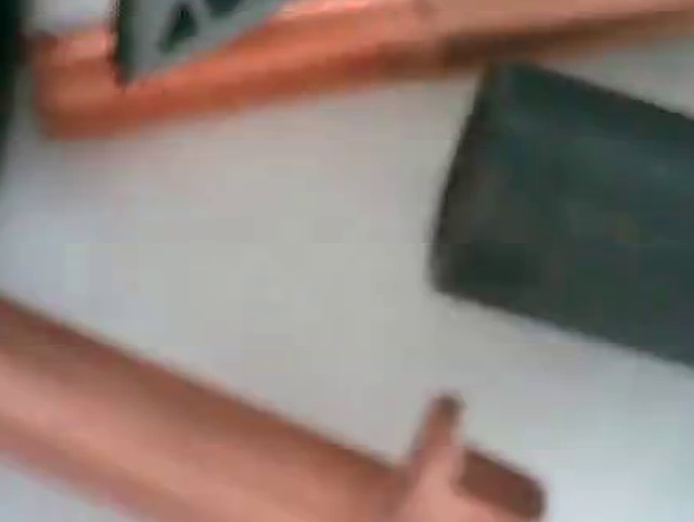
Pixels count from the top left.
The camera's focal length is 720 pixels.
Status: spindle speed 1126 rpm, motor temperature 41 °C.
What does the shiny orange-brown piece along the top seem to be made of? It seems to be made of copper or a copper-coloured metal.
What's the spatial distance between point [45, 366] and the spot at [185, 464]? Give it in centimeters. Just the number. 2.9
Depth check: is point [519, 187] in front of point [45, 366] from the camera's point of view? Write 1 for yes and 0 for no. 1
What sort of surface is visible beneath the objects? A plain, whitish surface
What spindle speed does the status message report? The spindle speed is 1126 rpm.
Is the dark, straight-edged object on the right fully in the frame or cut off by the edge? It is cut off by the right edge of the frame.
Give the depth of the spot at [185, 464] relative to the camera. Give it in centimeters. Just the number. 12.0
